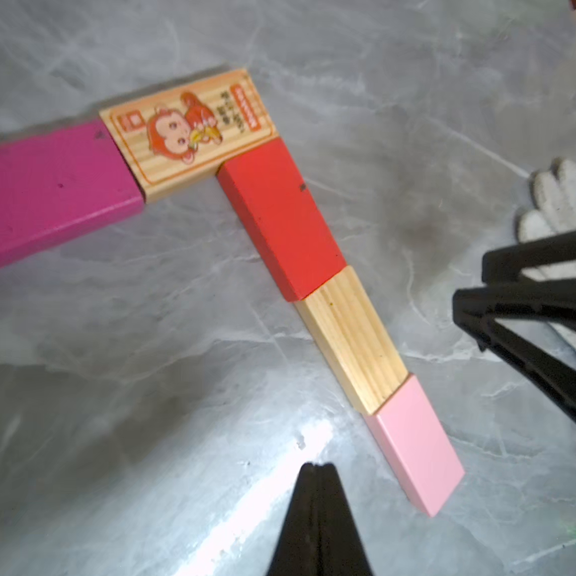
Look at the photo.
- proximity winner the monkey-printed wood block near (190, 132) vs the magenta block near (7, 199): The magenta block
- the plain wood block near (349, 340) camera distance: 15.3 cm
- further back: the pink block near (414, 443) or the red block near (278, 220): The pink block
